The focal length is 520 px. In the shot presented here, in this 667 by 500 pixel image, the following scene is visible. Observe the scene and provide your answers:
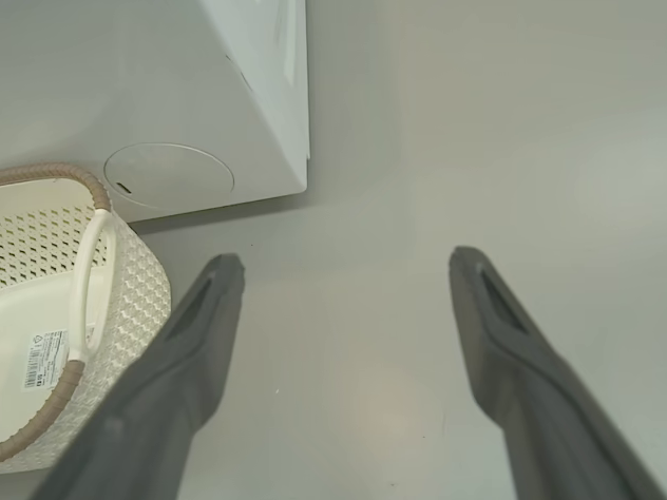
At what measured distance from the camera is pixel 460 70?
1.740 ft

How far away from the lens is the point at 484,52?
0.534 m

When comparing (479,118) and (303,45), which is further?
(303,45)

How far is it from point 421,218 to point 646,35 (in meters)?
0.302

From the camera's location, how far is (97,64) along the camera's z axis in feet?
1.080

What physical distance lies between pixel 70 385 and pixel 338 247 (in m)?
0.239

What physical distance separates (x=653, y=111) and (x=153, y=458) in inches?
20.67

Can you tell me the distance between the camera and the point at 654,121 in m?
0.456

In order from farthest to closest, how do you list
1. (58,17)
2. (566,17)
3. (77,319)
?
(566,17)
(77,319)
(58,17)

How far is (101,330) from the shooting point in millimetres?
349

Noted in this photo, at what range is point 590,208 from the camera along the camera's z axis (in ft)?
1.434

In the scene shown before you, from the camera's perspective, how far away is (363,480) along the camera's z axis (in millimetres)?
396

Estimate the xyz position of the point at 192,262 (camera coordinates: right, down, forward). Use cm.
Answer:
(-13.3, 1.2, 51.0)

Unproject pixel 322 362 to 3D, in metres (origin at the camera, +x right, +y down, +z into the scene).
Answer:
(-0.008, 0.092, 0.439)

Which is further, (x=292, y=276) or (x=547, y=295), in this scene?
(x=292, y=276)

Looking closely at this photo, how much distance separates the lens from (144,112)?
14.65 inches

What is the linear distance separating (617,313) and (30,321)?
1.749ft

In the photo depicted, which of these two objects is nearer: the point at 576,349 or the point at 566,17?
the point at 576,349

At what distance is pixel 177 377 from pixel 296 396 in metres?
0.369

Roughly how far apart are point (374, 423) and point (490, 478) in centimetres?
9.0

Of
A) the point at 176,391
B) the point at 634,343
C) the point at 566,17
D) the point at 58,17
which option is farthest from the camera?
the point at 566,17

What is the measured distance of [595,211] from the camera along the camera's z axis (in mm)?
434

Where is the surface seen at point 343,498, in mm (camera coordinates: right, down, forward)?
(8, 179, 395)
